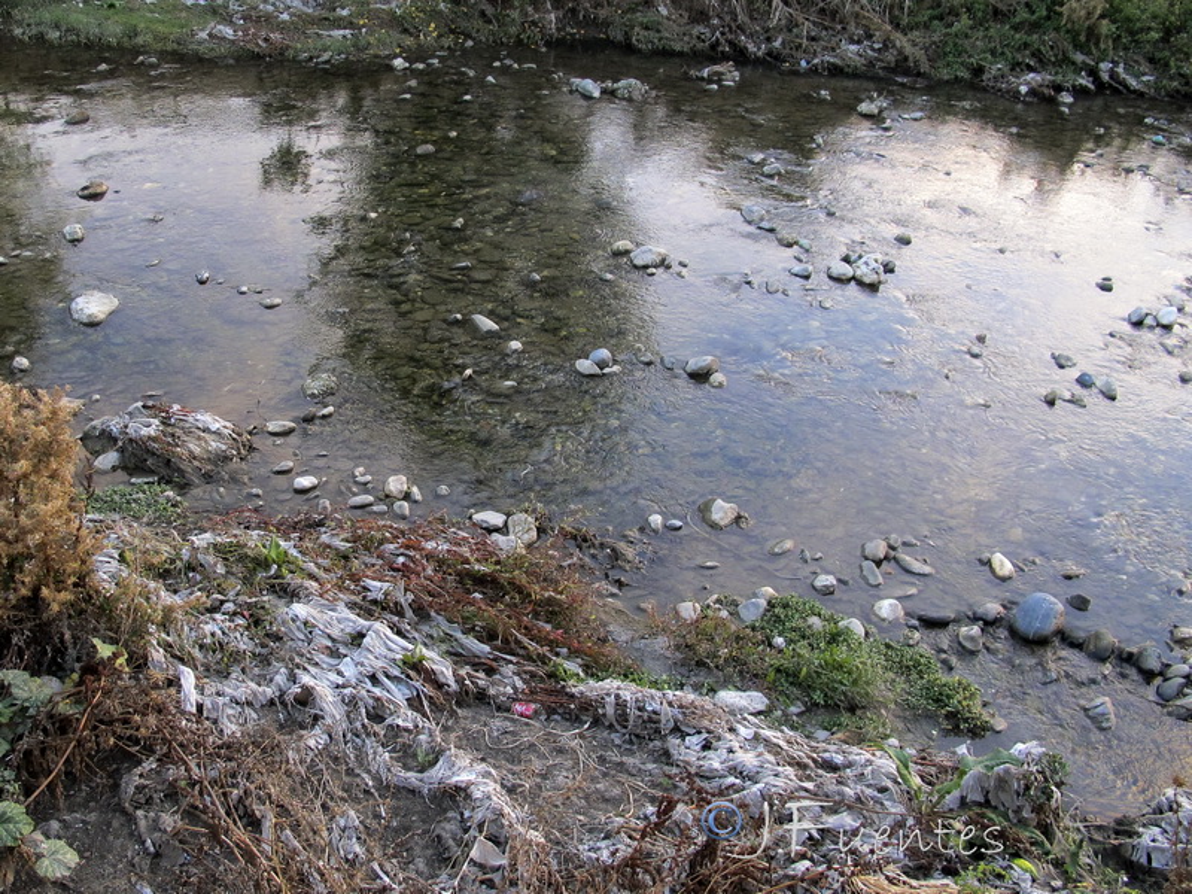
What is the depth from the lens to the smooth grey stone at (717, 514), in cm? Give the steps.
Edges: (700, 513), (741, 513)
Real span parallel to the image plane ≈ 26.2 cm
Apparent span = 741 - 700 = 41 px
Focal length ≈ 910 px
Depth = focal length · real span / apparent span = 910 · 26.2 / 41 = 581.5 cm
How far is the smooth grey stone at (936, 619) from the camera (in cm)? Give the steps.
Edges: (912, 616), (955, 616)
Real span parallel to the image plane ≈ 24.5 cm
Apparent span = 955 - 912 = 43 px
Depth = focal length · real span / apparent span = 910 · 24.5 / 43 = 518.5 cm
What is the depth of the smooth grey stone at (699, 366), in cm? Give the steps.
Edges: (683, 371), (719, 364)
Real span parallel to the image plane ≈ 29.2 cm
Apparent span = √((719 - 683)² + (371 - 364)²) = 37 px
Depth = focal length · real span / apparent span = 910 · 29.2 / 37 = 718.2 cm
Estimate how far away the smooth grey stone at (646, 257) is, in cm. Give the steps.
Edges: (629, 259), (668, 255)
Real span parallel to the image plane ≈ 38.4 cm
Apparent span = √((668 - 629)² + (259 - 255)²) = 39 px
Depth = focal length · real span / apparent span = 910 · 38.4 / 39 = 896.0 cm
